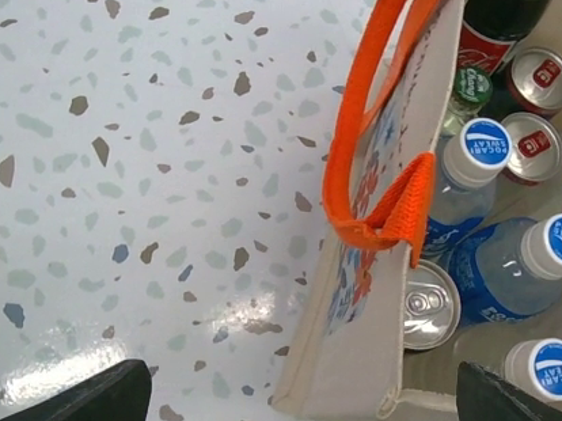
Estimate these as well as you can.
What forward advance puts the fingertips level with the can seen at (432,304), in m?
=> 0.117 m
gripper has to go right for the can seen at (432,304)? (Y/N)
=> Y
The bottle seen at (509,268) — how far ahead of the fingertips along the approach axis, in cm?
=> 12.3 cm
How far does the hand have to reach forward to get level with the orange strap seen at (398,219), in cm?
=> 7.1 cm
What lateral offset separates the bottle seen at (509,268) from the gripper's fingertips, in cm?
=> 10.9 cm to the right
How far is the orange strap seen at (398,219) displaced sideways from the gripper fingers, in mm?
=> 34 mm to the right
